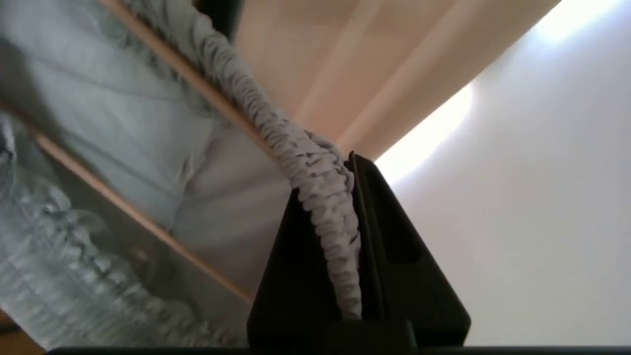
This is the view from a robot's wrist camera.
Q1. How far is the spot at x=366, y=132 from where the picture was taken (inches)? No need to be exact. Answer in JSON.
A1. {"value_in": 40}

